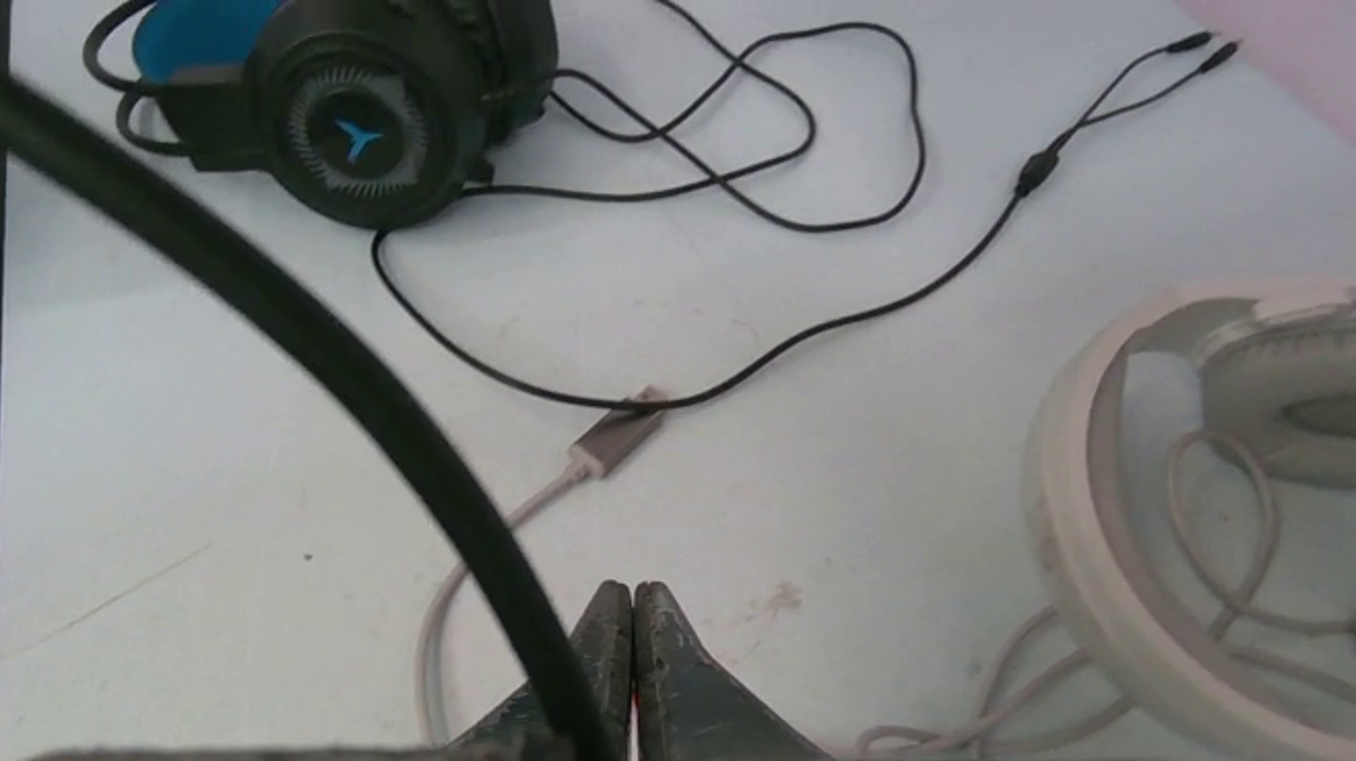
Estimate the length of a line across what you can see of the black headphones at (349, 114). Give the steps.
Real span: about 21.3 cm
Opposite edges: (118, 114), (539, 114)
Span in pixels = 539 - 118 = 421 px
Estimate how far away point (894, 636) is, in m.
0.32
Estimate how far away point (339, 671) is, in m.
0.30
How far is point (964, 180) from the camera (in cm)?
46.5
